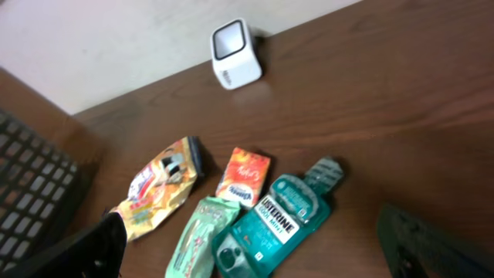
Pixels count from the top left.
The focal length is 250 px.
**Question:** Give me the width of the orange snack pack at (x=239, y=188), please.
**Answer:** Around 0.051 m.

**Question:** Which of these two is further from the camera: the blue Listerine bottle, the orange snack pack at (x=239, y=188)?
**Answer:** The orange snack pack.

**Question:** Report the depth value at the packet at (x=162, y=184).
**Answer:** Around 0.378 m.

**Question:** From the packet at (x=162, y=184), how far is the orange snack pack at (x=239, y=188)?
**Answer:** Around 0.134 m.

